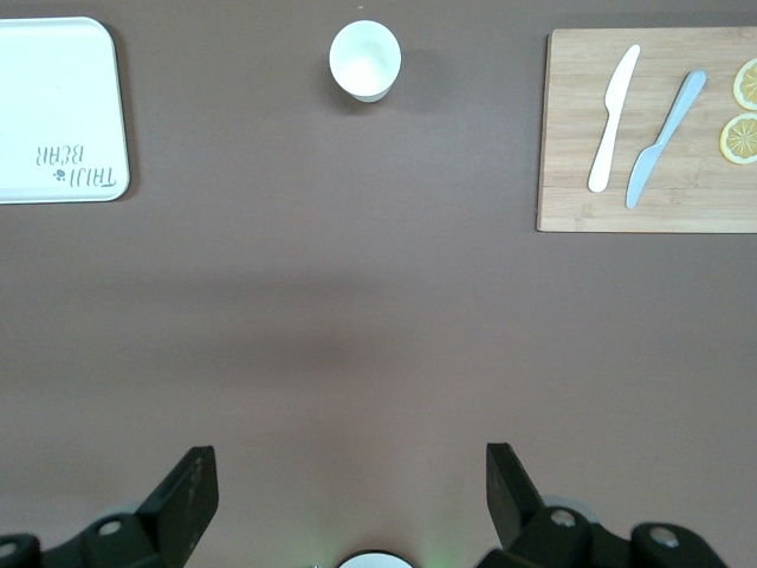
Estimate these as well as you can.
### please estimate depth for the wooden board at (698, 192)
about 22.3 inches

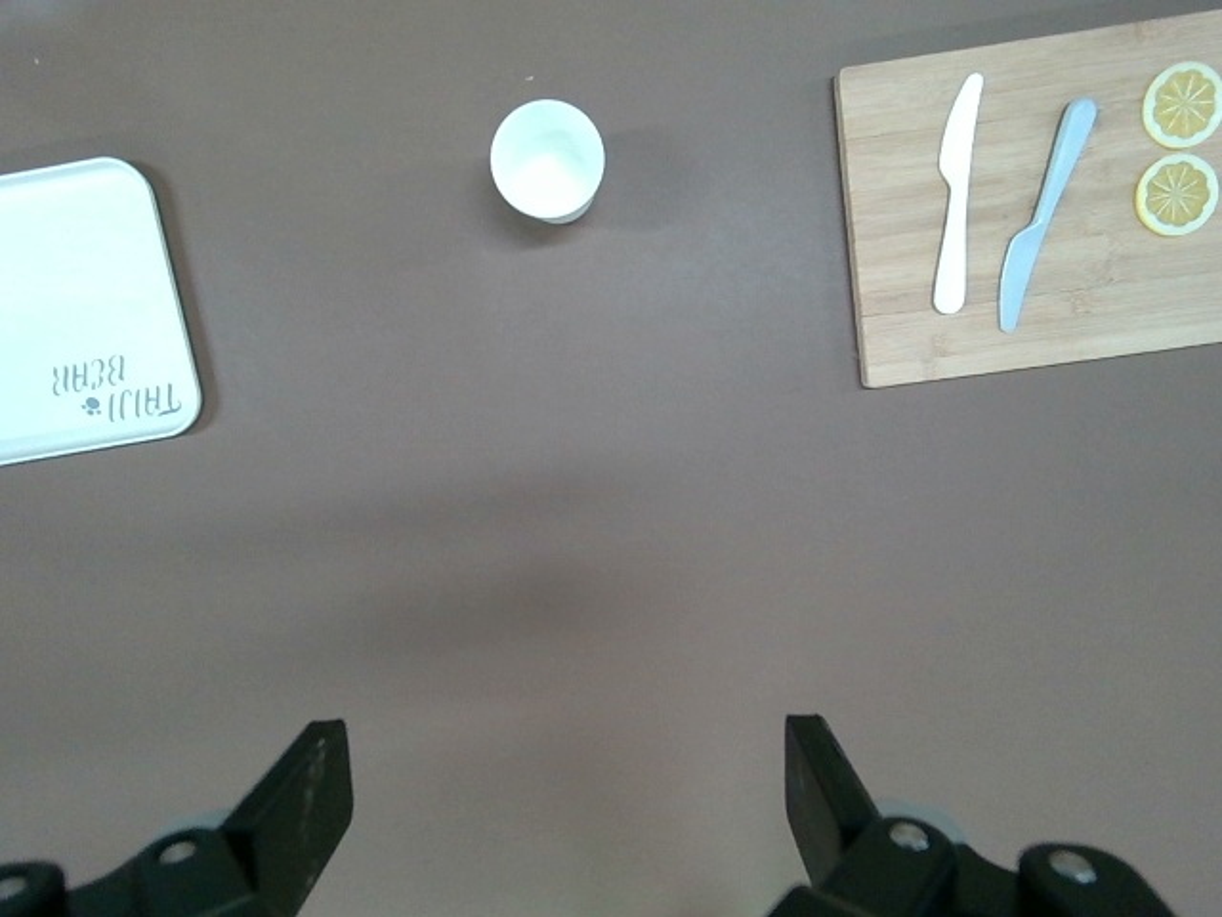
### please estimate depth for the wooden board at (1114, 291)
about 22.1 inches

